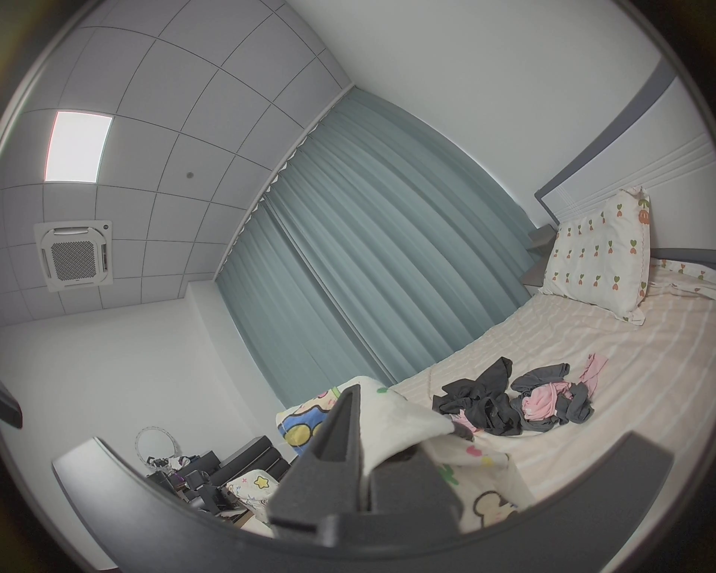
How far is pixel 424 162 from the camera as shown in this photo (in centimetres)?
136.0

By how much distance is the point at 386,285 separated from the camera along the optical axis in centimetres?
157.3

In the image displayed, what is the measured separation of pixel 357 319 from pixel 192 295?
244.7 centimetres

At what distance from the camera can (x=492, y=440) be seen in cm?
38.6

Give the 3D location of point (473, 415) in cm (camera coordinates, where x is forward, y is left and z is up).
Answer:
(46.1, -35.1, -39.2)

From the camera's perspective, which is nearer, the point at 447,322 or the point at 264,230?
the point at 447,322

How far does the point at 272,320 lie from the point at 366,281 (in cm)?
127.7

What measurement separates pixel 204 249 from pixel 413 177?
2.61 meters

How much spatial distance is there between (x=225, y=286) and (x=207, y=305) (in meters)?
0.39

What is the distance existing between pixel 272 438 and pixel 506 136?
3374mm

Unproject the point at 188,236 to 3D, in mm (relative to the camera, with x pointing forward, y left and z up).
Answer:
(1797, 2015, 587)

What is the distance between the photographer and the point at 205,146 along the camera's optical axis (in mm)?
1191

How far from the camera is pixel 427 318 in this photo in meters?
1.46

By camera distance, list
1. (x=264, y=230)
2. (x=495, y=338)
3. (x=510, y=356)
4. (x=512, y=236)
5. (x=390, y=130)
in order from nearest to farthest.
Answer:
(x=510, y=356) → (x=495, y=338) → (x=512, y=236) → (x=390, y=130) → (x=264, y=230)

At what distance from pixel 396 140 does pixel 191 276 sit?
10.303 feet

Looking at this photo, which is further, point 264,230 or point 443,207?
point 264,230

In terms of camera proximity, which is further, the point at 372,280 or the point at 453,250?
the point at 372,280

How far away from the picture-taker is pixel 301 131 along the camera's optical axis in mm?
1730

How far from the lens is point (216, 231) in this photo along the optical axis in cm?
207.0

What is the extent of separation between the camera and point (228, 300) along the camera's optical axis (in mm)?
2557

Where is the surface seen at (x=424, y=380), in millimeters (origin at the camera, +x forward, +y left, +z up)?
(1089, -418, -584)

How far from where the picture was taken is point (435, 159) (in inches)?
52.02

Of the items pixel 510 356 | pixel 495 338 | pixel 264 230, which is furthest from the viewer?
pixel 264 230
